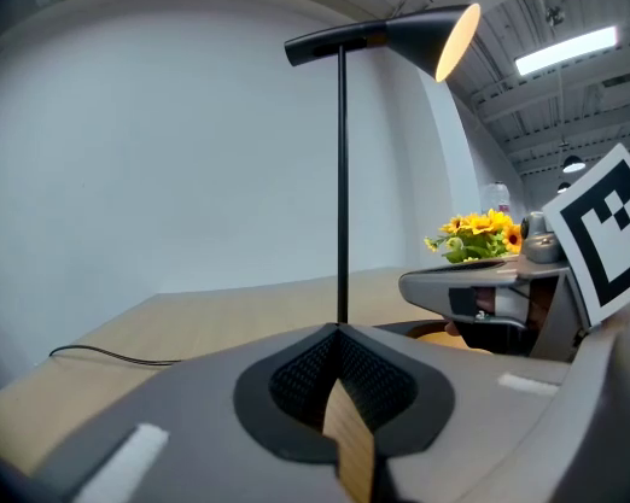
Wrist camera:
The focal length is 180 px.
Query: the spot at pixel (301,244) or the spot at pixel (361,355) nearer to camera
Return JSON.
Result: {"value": "spot at pixel (361,355)"}
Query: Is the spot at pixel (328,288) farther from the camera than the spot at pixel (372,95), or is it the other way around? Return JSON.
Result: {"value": "spot at pixel (372,95)"}
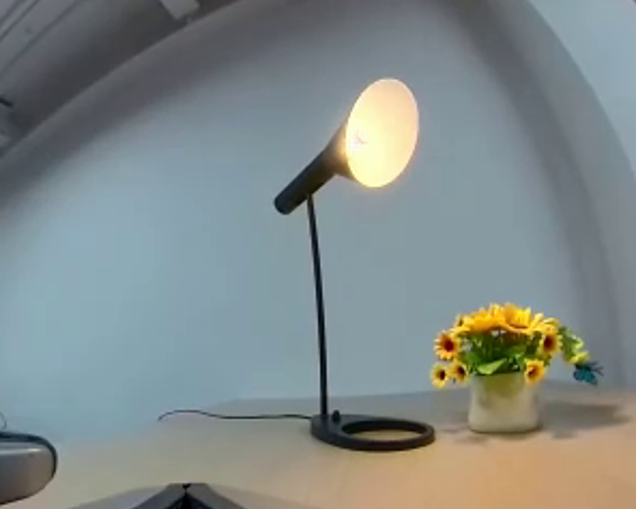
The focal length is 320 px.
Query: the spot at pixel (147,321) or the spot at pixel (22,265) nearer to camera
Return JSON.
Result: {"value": "spot at pixel (147,321)"}
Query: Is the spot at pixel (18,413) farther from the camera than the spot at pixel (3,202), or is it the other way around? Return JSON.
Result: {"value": "spot at pixel (3,202)"}
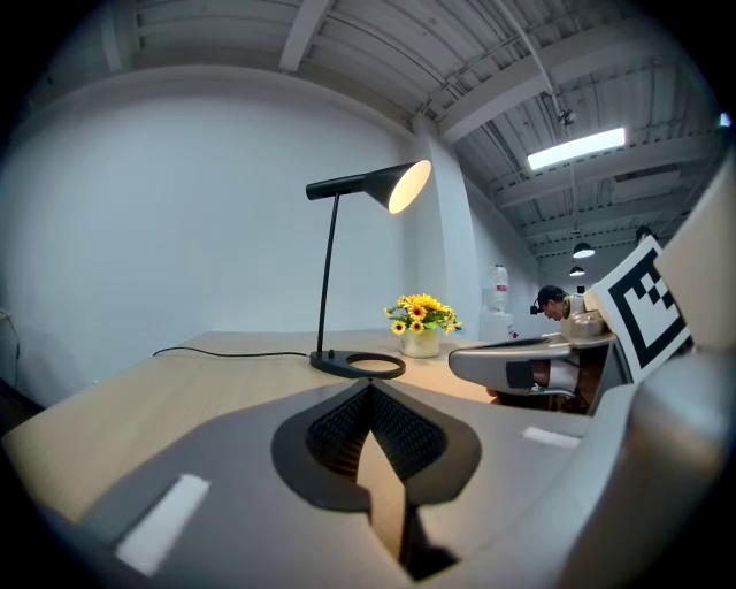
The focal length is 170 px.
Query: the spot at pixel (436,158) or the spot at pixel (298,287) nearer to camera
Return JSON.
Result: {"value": "spot at pixel (298,287)"}
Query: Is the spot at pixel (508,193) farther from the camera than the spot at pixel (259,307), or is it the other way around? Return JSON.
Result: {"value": "spot at pixel (508,193)"}
